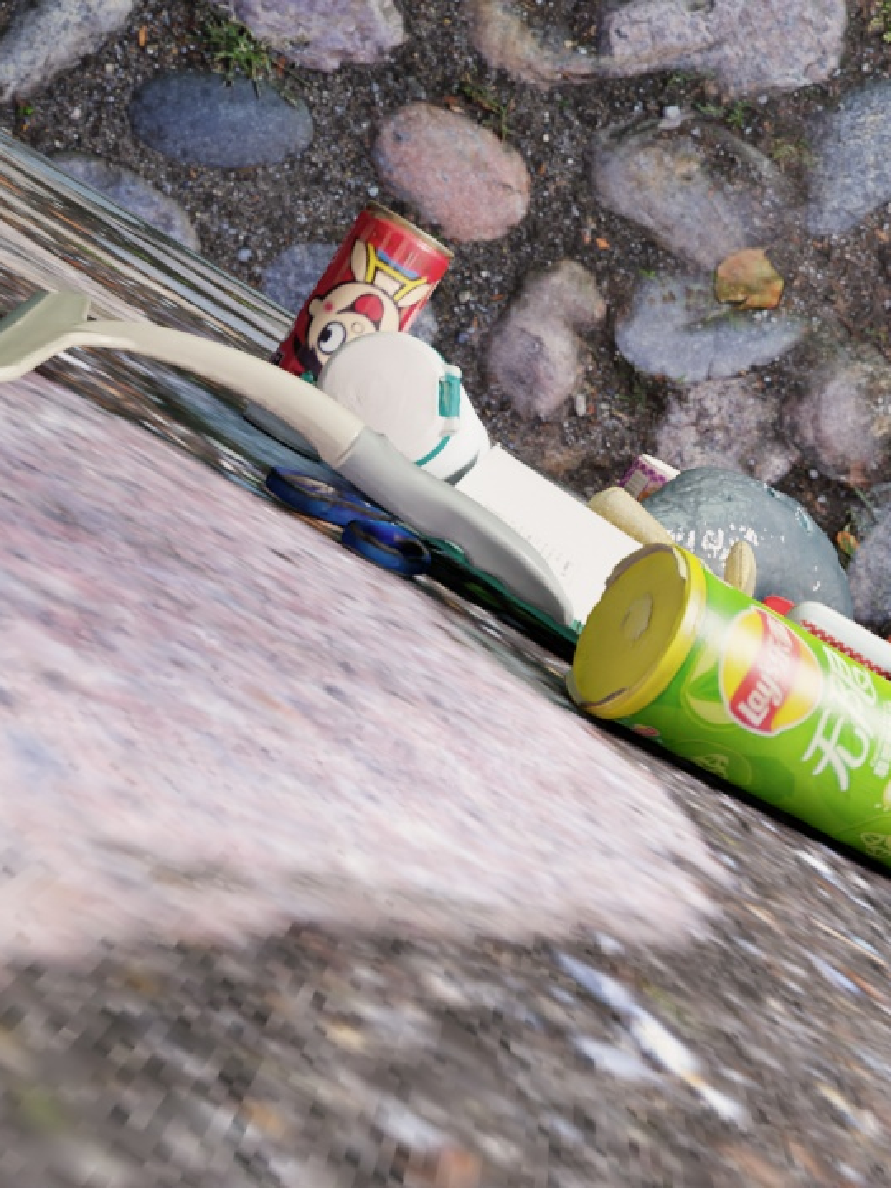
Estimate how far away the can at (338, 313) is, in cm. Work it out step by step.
Edges: (413, 225), (278, 440)
Real span parallel to the image plane ≈ 13.6 cm
Apparent span = √((413 - 278)² + (440 - 225)²) = 254 px
Focal length ≈ 1510 px
Distance = focal length · real span / apparent span = 1510 · 13.6 / 254 = 80.9 cm
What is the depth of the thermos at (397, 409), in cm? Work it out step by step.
Edges: (344, 345), (481, 455)
Real span parallel to the image plane ≈ 8.7 cm
Apparent span = √((481 - 344)² + (455 - 345)²) = 176 px
Distance = focal length · real span / apparent span = 1510 · 8.7 / 176 = 74.6 cm
